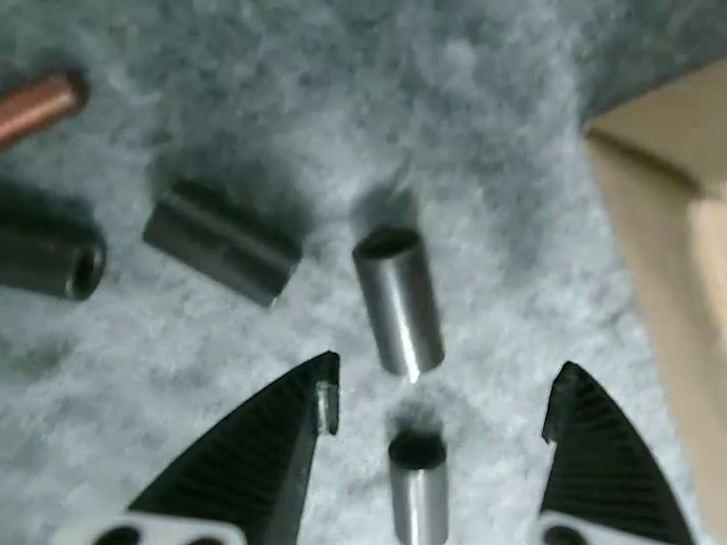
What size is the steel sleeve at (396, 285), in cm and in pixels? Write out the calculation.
Physical size: about 3.8 cm
Edges: (382, 228), (419, 375)
Apparent size = sqrt((419 - 382)^2 + (375 - 228)^2) = 152 px
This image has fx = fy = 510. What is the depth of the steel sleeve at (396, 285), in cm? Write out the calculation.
Distance from the camera = focal length * physical size / apparent size = 510 * 3.8 / 152 = 12.8 cm
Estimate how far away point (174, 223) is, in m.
0.117
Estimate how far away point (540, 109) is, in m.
0.118
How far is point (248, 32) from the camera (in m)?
0.114
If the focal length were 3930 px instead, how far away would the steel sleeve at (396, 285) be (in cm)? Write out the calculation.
Distance from the camera = focal length * physical size / apparent size = 3930 * 3.8 / 152 = 98.2 cm
